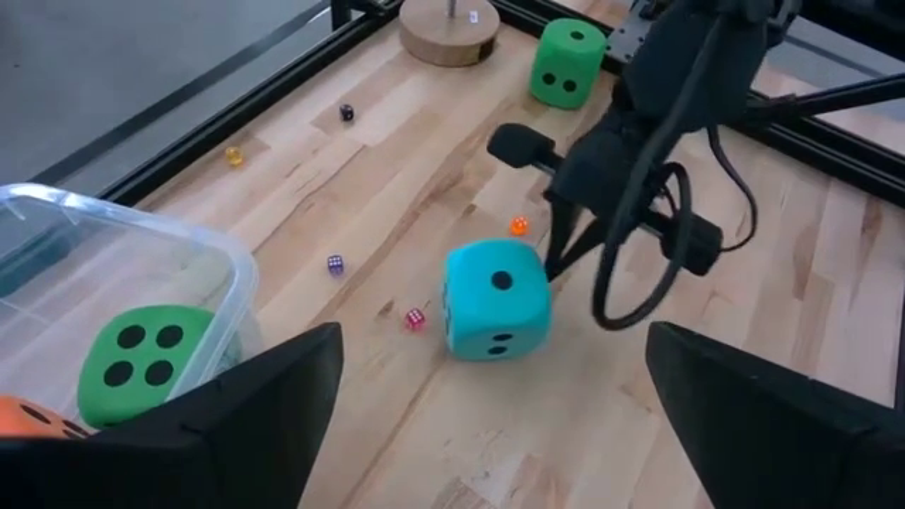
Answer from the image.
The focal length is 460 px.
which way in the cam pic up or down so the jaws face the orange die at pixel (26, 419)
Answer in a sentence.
As shown by the wrist cam, the gripper reaches the orange die at pixel (26, 419) in aim by moving down.
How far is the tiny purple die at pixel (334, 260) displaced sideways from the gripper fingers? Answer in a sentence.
I need to move sideways to line up with the tiny purple die at pixel (334, 260), and the move is 0.127 m to the left.
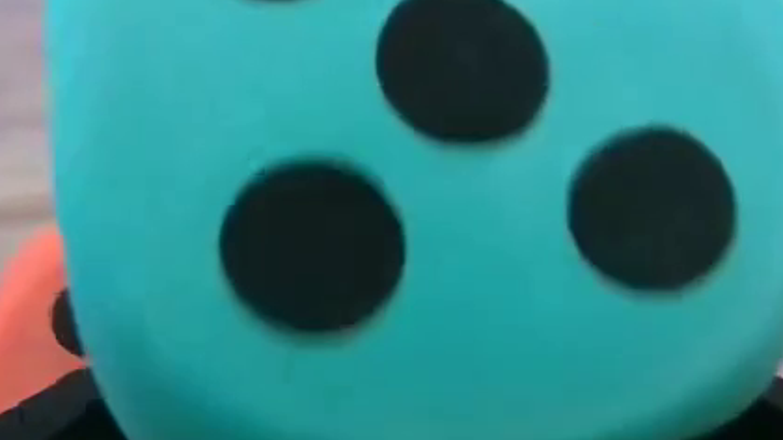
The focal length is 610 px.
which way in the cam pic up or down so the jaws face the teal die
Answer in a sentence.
As shown by the wrist cam, the gripper reaches the teal die in aim by moving up.
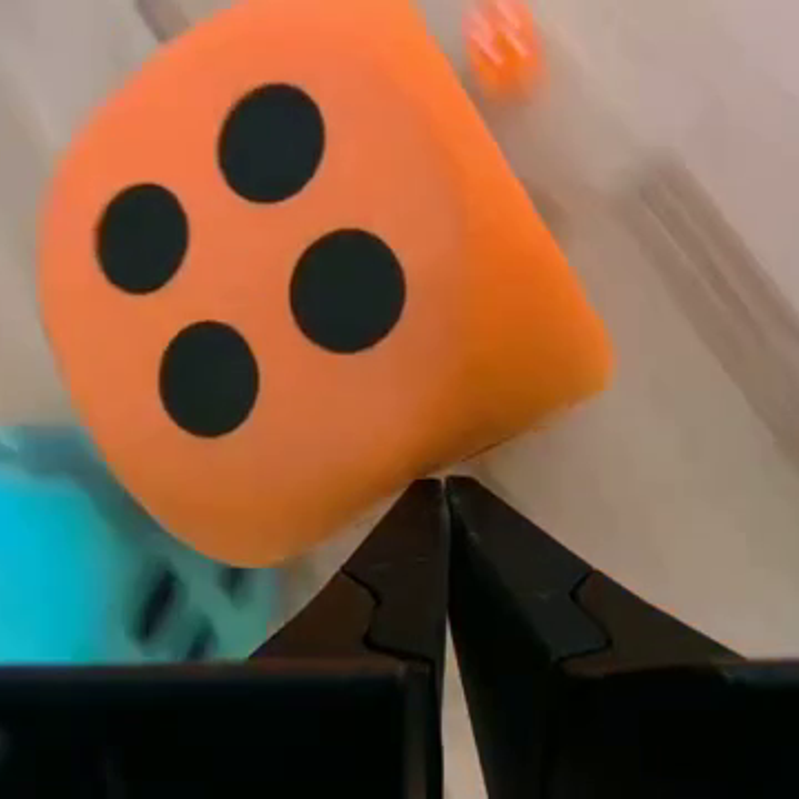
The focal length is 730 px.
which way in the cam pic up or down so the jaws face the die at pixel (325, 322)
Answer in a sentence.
As shown by the wrist cam, the gripper reaches the die at pixel (325, 322) in aim by moving up.
